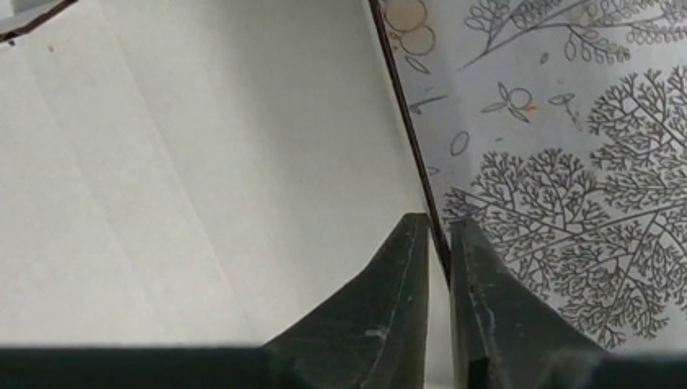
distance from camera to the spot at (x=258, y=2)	0.177 meters
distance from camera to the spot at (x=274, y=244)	0.208 meters
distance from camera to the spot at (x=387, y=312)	0.094 meters
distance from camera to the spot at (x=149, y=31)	0.185 meters
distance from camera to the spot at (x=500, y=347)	0.079 meters
